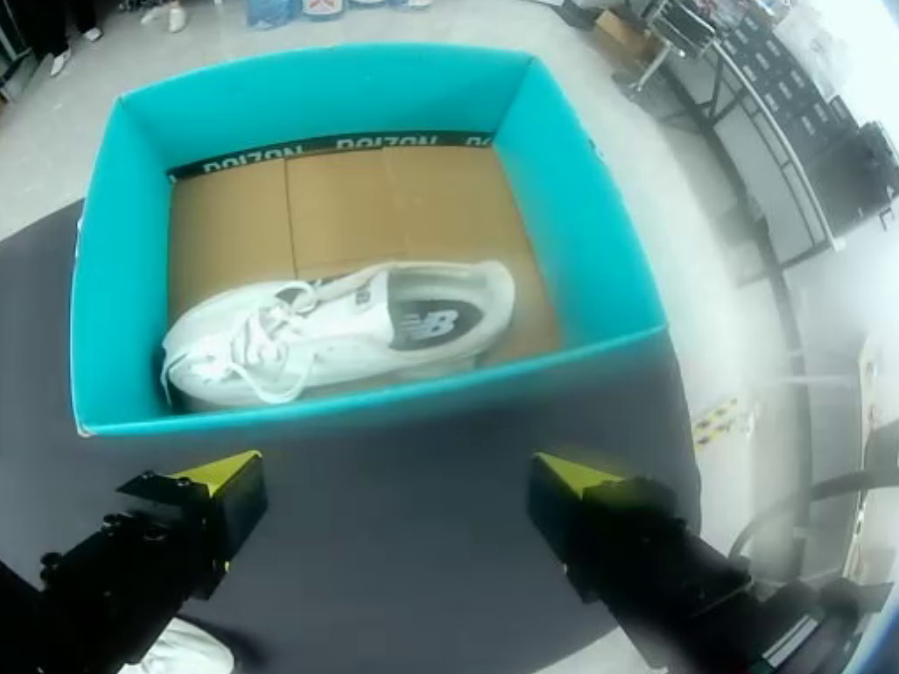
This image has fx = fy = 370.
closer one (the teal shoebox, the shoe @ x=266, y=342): The shoe.
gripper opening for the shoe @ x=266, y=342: 7 centimetres.
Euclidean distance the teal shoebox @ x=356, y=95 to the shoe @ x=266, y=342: 25 centimetres.
